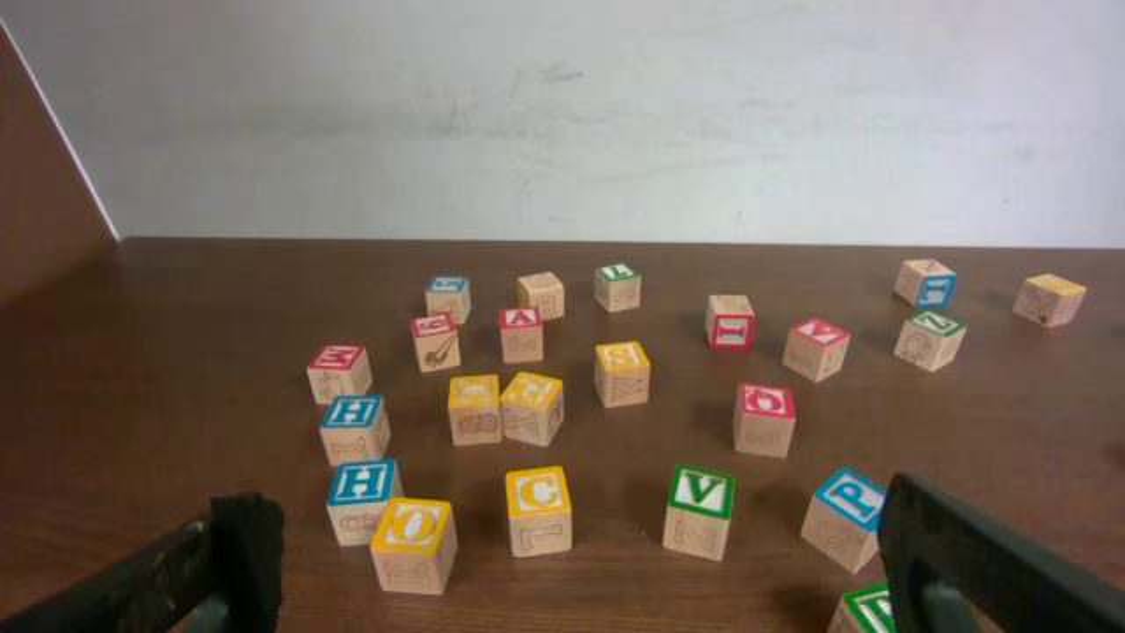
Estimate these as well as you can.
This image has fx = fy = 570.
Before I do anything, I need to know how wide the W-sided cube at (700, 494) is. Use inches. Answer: 1.1 in
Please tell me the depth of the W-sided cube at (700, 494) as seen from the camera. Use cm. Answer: 28.0 cm
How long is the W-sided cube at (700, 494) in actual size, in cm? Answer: 4.1 cm
